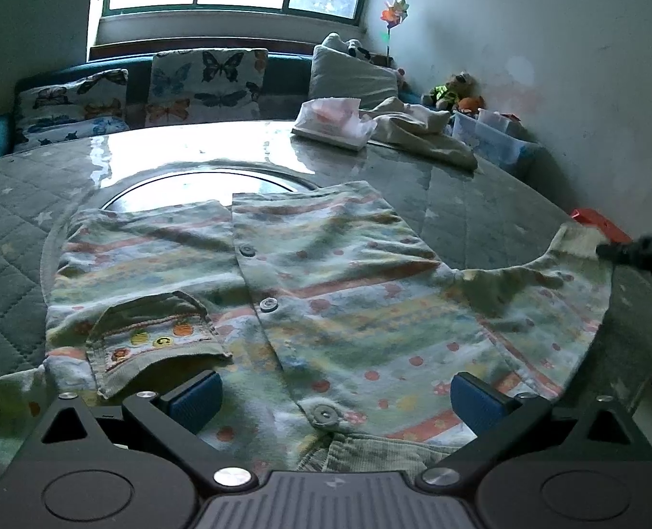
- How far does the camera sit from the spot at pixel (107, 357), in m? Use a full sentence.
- The distance from the camera to the spot at pixel (107, 357) is 0.18 m.
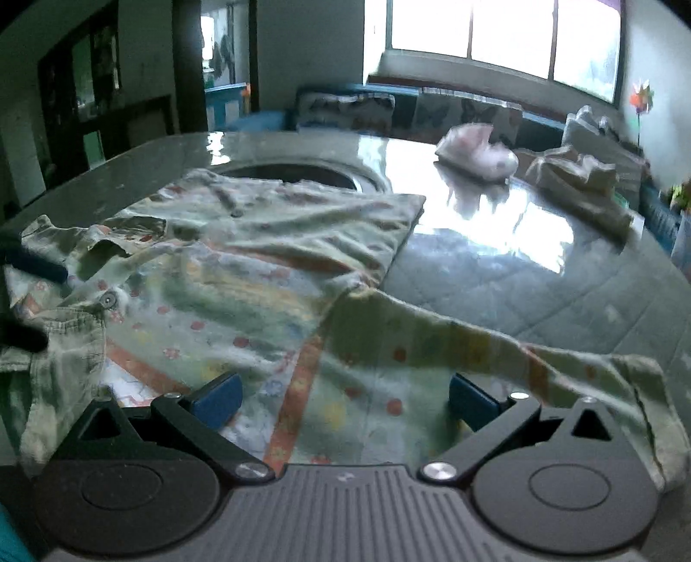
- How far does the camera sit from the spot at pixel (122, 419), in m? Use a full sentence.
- The distance from the camera to the spot at pixel (122, 419) is 0.07 m.
